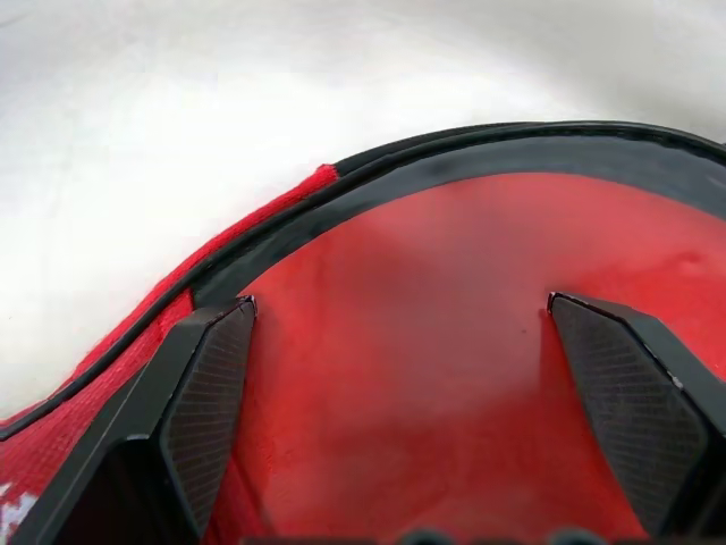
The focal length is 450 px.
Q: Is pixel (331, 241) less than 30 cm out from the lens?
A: Yes
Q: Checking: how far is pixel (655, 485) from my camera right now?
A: 6.6 cm
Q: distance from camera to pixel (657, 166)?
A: 12.4 cm
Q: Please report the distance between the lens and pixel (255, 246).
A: 11.1 cm
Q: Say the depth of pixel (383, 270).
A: 10.9 cm
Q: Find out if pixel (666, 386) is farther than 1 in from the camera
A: Yes
